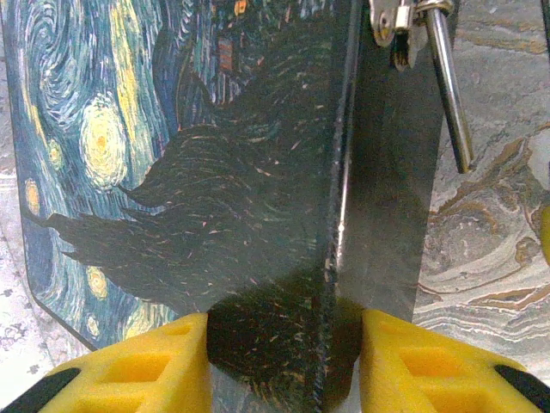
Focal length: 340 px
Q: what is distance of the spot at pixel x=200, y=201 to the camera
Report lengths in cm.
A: approx. 8.7 cm
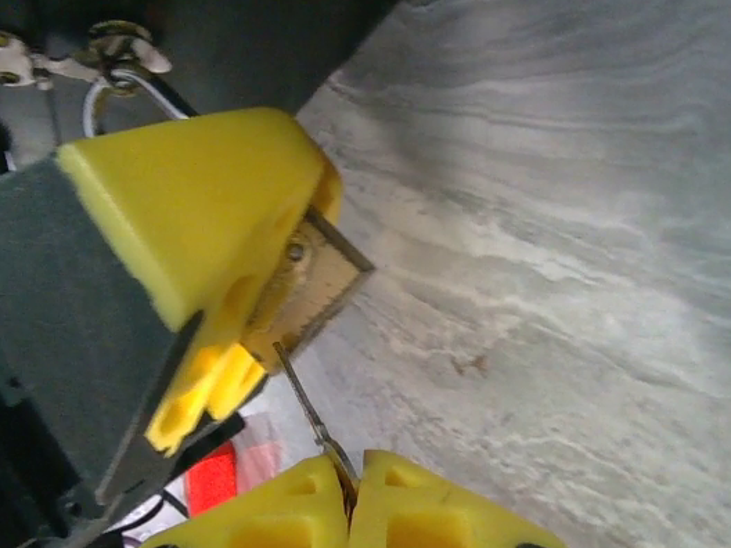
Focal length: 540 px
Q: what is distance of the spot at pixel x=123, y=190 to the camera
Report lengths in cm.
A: approx. 8.1 cm
